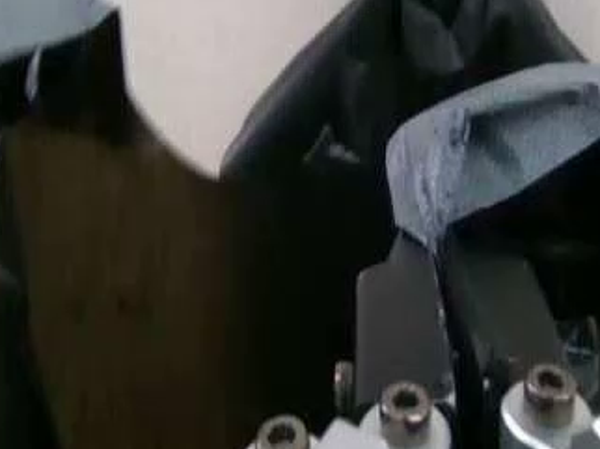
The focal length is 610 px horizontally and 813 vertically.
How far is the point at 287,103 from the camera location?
39.1cm

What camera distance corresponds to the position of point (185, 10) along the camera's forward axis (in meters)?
0.470

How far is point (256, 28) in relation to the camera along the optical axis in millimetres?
444

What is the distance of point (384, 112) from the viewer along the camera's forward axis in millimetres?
367

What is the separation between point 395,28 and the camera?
356 millimetres

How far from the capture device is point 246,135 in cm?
40.5

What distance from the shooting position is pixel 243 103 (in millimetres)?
460

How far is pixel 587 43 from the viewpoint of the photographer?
34.0cm
